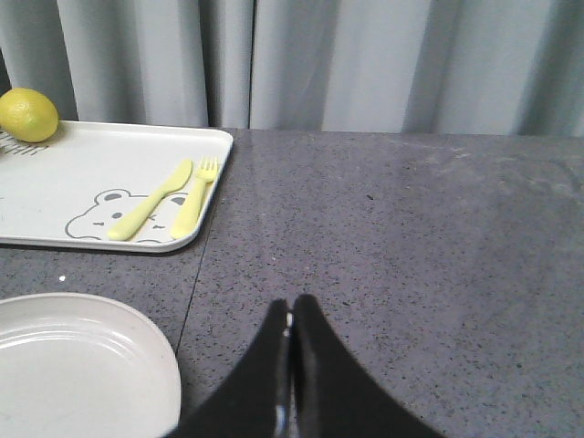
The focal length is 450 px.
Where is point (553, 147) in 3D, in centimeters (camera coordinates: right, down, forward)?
(37.2, -8.6, 63.9)

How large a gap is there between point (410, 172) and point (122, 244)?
0.347 m

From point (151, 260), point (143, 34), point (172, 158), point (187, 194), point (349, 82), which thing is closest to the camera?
point (151, 260)

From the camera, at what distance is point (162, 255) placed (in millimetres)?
405

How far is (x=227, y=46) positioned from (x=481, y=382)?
19.56 inches

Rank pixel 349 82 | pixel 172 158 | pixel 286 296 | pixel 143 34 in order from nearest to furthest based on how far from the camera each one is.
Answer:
pixel 286 296
pixel 172 158
pixel 143 34
pixel 349 82

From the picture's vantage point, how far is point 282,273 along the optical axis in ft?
1.276

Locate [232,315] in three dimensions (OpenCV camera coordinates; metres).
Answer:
(-0.044, 0.082, 0.346)

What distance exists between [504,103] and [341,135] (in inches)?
9.49

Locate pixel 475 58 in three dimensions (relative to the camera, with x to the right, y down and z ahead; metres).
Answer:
(0.262, -0.210, 0.636)

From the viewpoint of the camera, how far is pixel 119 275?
382mm

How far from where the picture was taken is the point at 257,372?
7.9 centimetres

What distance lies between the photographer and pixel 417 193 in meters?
0.513

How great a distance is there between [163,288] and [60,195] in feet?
0.637

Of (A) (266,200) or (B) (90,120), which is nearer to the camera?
(A) (266,200)

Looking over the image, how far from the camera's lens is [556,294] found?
0.379 m

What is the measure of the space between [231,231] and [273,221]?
0.045 m

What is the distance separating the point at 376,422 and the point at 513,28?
67.0cm

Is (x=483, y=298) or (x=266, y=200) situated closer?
(x=483, y=298)

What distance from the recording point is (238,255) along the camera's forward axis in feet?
1.341

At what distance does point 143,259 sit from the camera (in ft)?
1.311

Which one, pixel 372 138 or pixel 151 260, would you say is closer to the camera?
pixel 151 260

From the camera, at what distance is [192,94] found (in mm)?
639
